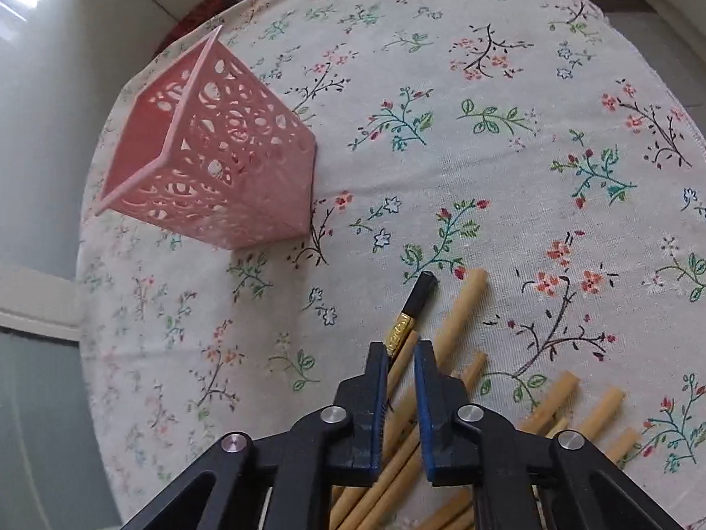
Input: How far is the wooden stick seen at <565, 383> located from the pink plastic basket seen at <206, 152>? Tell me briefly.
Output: Somewhere around 16.7 centimeters.
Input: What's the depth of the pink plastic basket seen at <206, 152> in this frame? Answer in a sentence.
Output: I'd estimate 10.3 centimeters.
